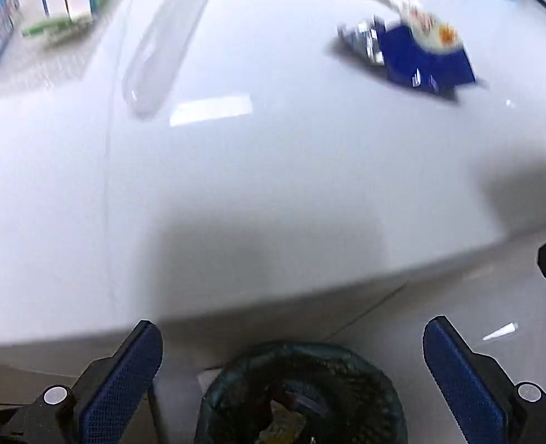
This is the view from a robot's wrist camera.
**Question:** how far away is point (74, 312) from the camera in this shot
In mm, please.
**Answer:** ~127 mm

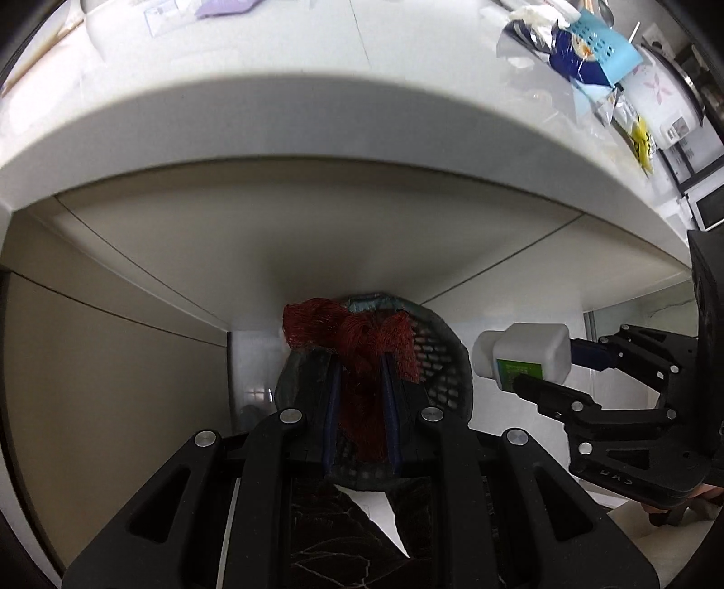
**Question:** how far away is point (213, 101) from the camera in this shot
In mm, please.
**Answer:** ~60 mm

